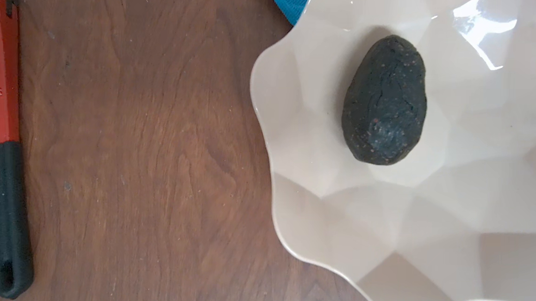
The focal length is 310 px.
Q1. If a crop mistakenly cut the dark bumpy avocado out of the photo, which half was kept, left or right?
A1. left

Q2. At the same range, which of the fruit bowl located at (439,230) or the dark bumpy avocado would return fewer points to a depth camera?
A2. the dark bumpy avocado

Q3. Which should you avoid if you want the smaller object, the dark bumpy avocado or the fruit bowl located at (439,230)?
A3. the fruit bowl

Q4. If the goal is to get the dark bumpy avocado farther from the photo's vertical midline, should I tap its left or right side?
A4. left

